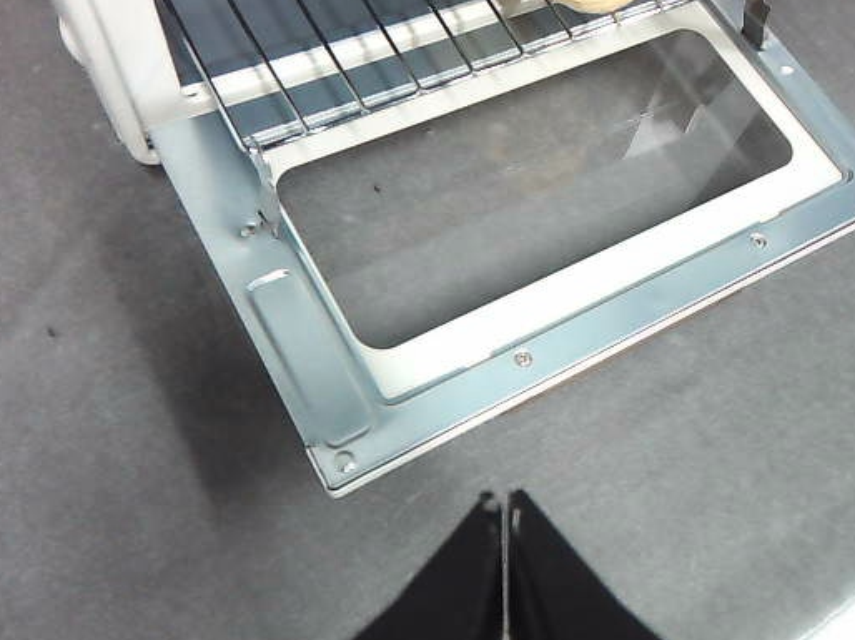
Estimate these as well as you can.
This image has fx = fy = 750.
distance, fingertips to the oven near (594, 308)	18.0 cm.
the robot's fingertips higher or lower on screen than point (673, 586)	Higher.
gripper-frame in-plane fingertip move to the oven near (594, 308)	3.4 cm right, 2.3 cm down.
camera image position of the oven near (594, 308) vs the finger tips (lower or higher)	Higher.
